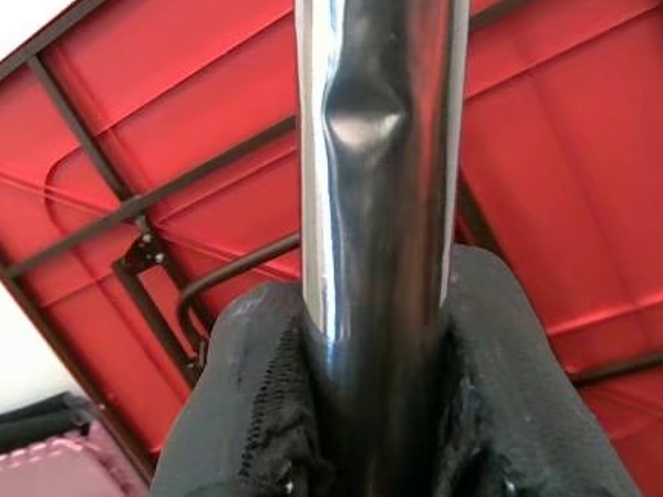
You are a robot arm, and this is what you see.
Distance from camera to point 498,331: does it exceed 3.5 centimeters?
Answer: yes
